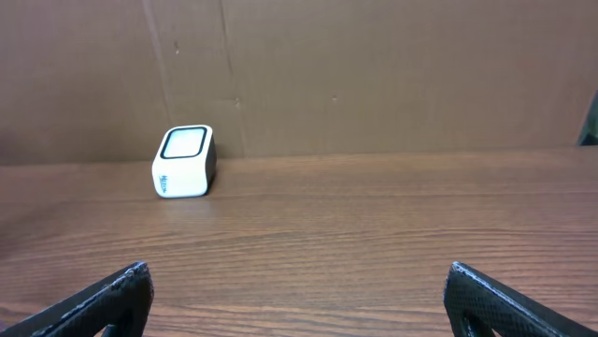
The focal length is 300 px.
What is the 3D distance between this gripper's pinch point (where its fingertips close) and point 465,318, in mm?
49

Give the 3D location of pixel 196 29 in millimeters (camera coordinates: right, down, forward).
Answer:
(-184, -254, 557)

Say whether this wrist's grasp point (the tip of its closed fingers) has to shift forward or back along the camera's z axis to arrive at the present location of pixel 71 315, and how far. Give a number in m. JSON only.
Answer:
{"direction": "back", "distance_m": 0.032}

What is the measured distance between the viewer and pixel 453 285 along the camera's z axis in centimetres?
8.9

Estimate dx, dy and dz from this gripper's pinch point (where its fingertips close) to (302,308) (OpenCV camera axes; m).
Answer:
(0.006, 0.105, 0.204)

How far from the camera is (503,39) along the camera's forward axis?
516mm

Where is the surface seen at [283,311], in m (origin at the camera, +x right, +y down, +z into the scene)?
(-0.012, 0.142, 0.297)

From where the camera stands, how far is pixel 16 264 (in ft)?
1.280

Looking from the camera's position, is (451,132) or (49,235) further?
(451,132)

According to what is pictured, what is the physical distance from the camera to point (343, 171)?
21.97 inches

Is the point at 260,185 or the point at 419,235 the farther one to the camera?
the point at 260,185

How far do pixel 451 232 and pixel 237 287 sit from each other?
272mm

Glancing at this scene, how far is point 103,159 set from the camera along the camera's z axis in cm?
69.8

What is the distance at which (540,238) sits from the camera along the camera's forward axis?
1.188ft

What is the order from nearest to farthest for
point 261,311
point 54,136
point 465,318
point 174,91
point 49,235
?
1. point 465,318
2. point 261,311
3. point 49,235
4. point 174,91
5. point 54,136

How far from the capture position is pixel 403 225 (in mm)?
405

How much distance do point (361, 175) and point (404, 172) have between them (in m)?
0.076

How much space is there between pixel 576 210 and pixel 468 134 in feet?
0.744

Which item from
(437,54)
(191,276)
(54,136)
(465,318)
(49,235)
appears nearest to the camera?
(465,318)

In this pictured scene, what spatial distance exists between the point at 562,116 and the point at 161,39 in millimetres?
768

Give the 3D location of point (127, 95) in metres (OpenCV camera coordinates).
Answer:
(-0.350, -0.150, 0.625)

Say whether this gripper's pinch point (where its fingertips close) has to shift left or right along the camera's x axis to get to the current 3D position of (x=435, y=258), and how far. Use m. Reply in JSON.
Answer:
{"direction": "right", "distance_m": 0.160}

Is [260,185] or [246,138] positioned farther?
[246,138]

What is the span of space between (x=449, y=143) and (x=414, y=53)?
0.195 metres

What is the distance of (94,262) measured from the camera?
1.255ft

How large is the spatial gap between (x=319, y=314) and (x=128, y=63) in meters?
0.582

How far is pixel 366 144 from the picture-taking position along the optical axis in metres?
0.623
